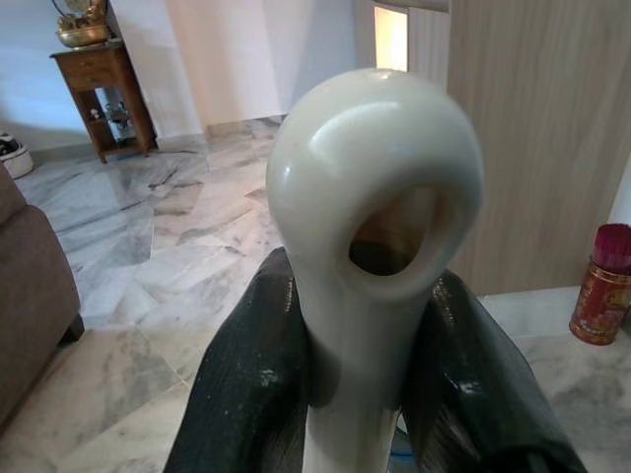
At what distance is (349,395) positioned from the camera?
0.07 metres

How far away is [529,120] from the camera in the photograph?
3.030 feet

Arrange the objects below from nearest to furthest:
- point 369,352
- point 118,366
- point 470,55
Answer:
point 369,352, point 470,55, point 118,366

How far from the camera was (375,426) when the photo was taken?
3.20 inches

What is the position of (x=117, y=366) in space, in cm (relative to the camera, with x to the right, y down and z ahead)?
(-59.3, 38.5, 116.4)

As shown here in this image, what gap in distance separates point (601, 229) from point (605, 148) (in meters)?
0.20

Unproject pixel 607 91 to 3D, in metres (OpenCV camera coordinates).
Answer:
(0.639, -0.319, 0.894)

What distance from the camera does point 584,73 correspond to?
877mm

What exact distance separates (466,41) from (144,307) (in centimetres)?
124.2

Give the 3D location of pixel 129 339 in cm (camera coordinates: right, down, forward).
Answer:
(-59.9, 33.0, 125.1)

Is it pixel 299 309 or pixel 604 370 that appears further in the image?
pixel 604 370

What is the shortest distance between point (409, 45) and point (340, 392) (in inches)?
51.51

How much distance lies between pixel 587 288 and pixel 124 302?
1.42m

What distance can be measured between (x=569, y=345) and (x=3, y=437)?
1456mm

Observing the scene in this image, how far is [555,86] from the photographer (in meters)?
0.89

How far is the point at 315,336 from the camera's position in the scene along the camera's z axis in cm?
6.6

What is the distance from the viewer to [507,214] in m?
1.05

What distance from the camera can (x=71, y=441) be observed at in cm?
96.9

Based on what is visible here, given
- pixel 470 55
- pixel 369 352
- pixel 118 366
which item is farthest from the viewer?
pixel 118 366

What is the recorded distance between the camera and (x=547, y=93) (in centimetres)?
89.5

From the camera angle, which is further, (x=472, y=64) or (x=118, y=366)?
(x=118, y=366)

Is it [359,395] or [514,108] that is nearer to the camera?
[359,395]
